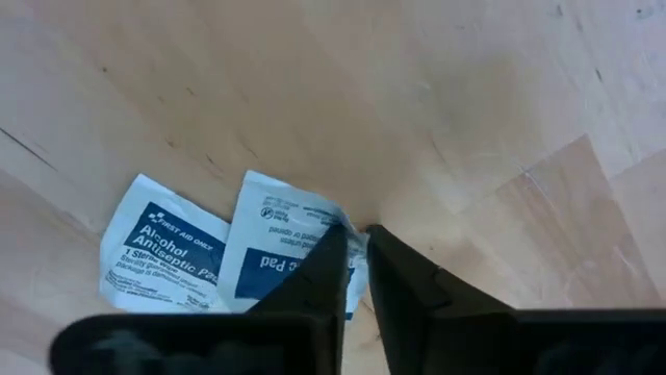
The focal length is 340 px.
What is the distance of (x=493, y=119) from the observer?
89mm

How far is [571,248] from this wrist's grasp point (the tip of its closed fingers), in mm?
73

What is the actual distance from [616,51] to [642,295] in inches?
4.10

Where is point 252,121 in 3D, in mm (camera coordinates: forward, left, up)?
(84, 20, 16)

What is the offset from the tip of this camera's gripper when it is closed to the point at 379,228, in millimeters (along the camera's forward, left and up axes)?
(-8, -3, 6)

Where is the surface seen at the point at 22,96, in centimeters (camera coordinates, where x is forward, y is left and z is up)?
(7.6, 7.1, 2.1)

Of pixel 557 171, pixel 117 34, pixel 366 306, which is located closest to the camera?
pixel 117 34

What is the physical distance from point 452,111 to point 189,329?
3.05 inches

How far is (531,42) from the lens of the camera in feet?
0.261

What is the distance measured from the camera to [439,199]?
10.1cm

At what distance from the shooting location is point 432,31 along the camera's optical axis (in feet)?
0.252

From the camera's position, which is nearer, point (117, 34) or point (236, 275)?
point (117, 34)

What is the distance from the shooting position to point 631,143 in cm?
9.6

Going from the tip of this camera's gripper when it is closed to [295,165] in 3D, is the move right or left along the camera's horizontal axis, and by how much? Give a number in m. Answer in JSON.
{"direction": "left", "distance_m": 0.021}

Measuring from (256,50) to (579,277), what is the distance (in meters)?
0.135

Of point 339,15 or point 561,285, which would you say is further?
point 561,285

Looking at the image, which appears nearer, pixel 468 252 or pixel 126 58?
pixel 126 58

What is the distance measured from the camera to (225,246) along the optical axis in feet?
0.335

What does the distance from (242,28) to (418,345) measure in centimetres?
7.5

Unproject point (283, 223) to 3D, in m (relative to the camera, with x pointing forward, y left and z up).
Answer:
(0.100, 0.014, -0.011)

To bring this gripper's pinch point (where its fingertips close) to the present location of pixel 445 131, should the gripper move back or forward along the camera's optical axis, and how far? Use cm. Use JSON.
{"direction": "back", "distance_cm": 2.0}

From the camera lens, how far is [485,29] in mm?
77

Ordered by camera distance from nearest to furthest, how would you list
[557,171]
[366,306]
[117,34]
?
[117,34]
[557,171]
[366,306]

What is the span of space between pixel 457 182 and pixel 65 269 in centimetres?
12.1

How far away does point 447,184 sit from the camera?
0.098 metres

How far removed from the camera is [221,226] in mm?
98

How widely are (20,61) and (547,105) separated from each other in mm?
126
